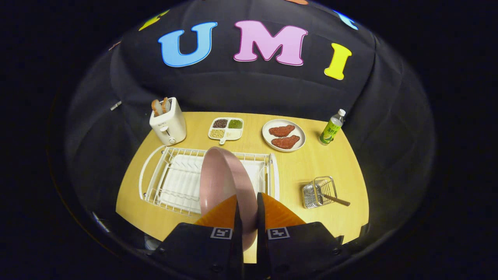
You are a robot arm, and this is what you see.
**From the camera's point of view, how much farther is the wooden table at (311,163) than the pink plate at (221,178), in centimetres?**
25.2 cm.

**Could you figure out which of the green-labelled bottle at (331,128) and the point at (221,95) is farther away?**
The point at (221,95).

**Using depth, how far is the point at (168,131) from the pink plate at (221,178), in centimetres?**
37.5 cm.

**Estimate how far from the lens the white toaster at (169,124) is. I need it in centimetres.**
41.0 cm.

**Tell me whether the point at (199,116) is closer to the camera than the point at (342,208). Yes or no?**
No.

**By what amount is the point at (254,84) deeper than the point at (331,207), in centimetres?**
24.0 cm.

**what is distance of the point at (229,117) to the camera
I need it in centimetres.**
62.7 cm.

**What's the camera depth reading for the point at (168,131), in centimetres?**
43.3 cm.

